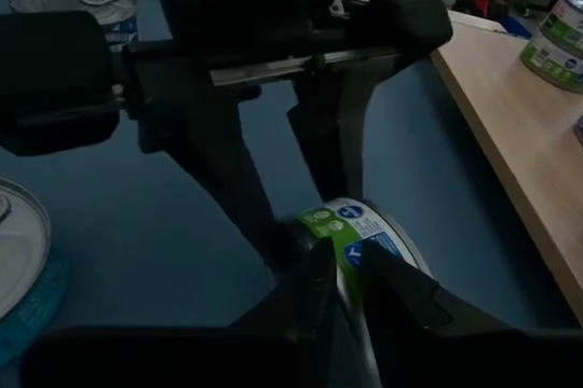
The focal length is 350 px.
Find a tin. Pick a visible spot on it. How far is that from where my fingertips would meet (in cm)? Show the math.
Where the fingertips would meet: at (345, 255), depth ≈ 10.9 cm
Tin: at (15, 276), depth ≈ 13.4 cm
Ahead = object depth - fingertip depth = 13.4 - 10.9 = 2.5 cm
Right of the fingertips ≈ -12.5 cm
Down from the fingertips ≈ 1.3 cm
Straight-line distance = √(ahead² + right² + down²) = √(2.5² + (-12.5)² + 1.3²) = 12.8 cm
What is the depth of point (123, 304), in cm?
16.6
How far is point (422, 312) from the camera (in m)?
0.063
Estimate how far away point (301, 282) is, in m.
0.075
